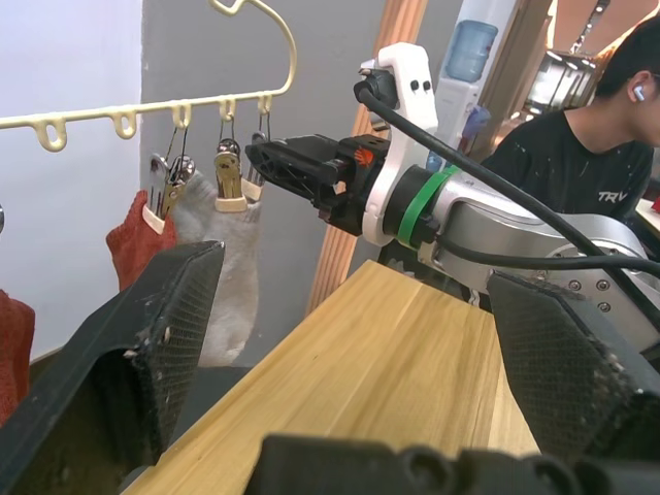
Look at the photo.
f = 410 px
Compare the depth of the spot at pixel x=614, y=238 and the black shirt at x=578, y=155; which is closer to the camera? The spot at pixel x=614, y=238.
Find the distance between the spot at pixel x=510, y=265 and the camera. 20.5cm.
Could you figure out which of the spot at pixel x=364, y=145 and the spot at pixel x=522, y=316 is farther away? The spot at pixel x=364, y=145.
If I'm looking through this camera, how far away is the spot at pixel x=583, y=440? 6.9cm.
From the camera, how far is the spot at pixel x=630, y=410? 6.1cm.
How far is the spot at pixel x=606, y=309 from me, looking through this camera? 19.9cm.
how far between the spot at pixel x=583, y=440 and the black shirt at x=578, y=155 98.3cm.
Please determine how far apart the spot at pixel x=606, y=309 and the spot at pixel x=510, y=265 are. 5.1cm.
